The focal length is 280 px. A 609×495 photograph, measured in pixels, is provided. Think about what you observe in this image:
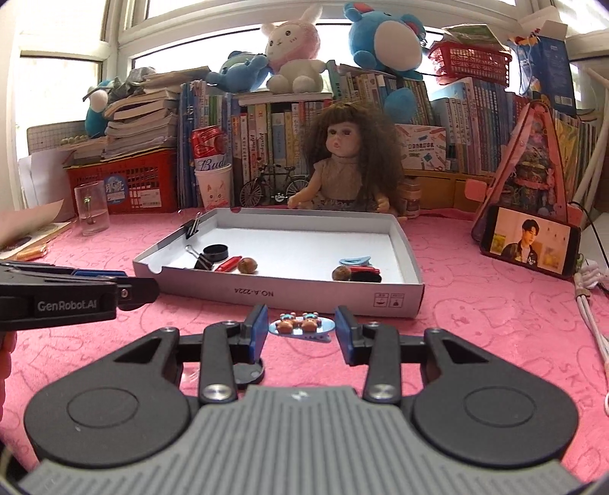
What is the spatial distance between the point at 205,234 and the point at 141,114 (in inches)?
14.43

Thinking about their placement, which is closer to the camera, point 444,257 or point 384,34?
point 444,257

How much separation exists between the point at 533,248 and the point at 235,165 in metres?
0.613

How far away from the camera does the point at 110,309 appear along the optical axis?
0.117 meters

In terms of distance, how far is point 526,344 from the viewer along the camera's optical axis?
0.610 feet

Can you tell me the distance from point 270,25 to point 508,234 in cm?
78.0

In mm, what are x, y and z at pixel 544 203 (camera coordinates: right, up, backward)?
(394, 63, -331)

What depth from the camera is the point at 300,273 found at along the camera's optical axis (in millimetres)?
327

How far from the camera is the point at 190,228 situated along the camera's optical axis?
39.6cm

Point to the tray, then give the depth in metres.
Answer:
[327,297], 0.246 metres

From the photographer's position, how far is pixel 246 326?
103 millimetres

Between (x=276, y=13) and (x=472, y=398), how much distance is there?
91.0 cm

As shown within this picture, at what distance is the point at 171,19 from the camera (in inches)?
24.70

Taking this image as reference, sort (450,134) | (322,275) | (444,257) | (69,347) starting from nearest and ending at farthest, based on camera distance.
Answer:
(69,347)
(322,275)
(444,257)
(450,134)

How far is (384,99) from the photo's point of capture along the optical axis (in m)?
0.569

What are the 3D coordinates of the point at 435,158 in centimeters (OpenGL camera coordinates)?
(28.9, 18.1, -54.6)

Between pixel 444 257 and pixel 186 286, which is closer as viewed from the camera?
pixel 186 286

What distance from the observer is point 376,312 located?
24.4cm
